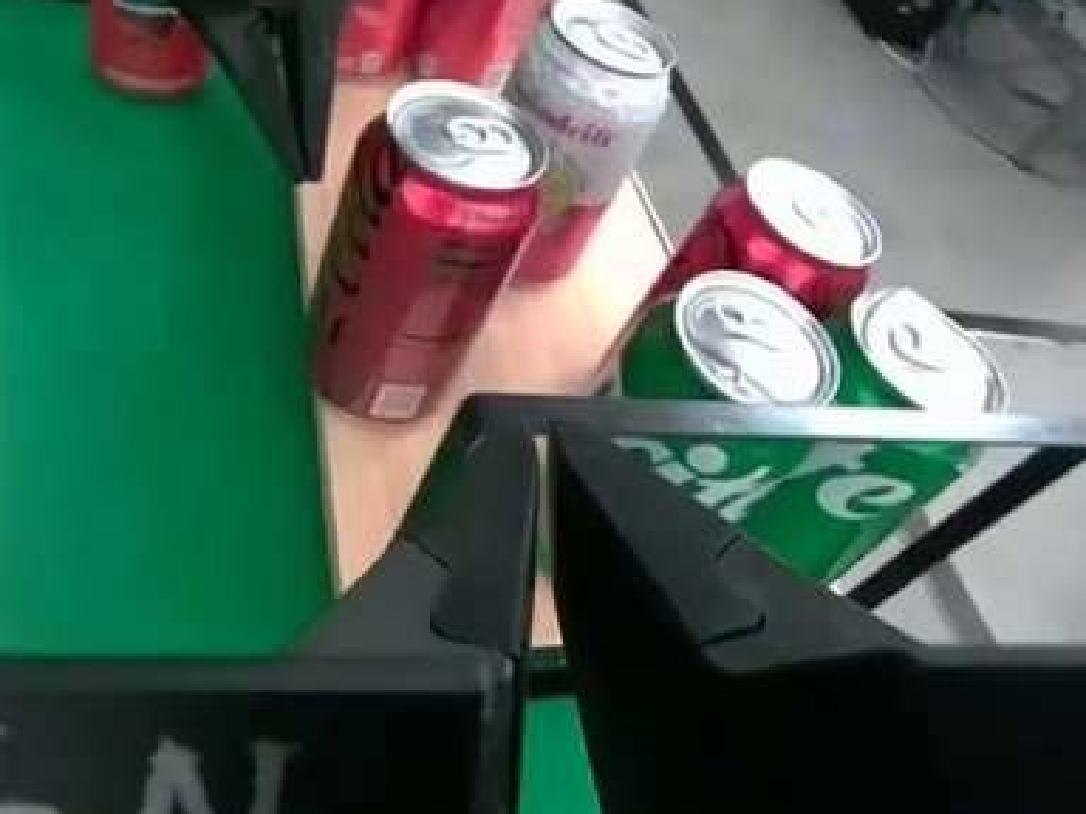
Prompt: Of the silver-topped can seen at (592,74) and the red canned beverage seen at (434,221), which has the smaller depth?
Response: red canned beverage

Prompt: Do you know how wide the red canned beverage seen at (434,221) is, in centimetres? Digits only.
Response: 6.1

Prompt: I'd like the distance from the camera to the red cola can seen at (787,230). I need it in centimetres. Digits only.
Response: 31.5

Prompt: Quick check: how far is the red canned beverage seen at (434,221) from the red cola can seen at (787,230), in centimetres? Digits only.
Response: 12.5

